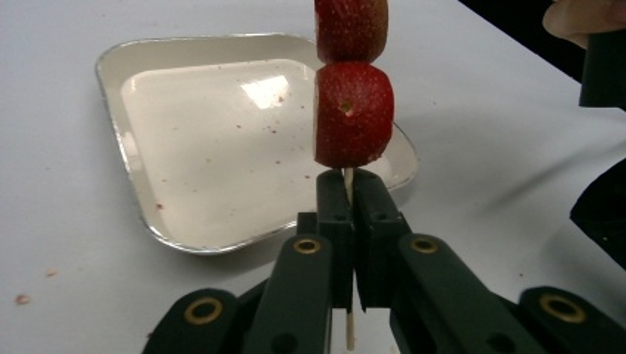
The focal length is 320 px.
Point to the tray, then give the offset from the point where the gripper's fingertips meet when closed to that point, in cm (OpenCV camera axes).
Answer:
(148,183), offset (-8.8, -0.4, 3.8)

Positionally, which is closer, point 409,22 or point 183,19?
point 183,19

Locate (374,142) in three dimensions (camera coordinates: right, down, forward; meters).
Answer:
(0.016, -0.009, 0.085)

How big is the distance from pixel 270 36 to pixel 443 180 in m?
0.160

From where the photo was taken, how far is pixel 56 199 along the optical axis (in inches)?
5.48

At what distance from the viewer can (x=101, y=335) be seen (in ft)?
0.369

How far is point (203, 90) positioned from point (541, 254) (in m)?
0.229

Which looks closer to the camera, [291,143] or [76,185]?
[76,185]

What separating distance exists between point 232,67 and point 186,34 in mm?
52

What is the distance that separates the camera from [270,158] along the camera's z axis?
0.591 ft

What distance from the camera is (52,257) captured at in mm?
124

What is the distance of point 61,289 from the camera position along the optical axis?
0.118m

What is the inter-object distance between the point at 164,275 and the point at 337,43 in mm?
111

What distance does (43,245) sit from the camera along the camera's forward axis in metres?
0.126

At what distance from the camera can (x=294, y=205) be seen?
16.5 cm

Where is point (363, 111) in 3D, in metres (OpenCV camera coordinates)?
(0.013, -0.017, 0.082)

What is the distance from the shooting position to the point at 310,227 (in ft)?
0.278

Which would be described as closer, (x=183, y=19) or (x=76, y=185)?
(x=76, y=185)
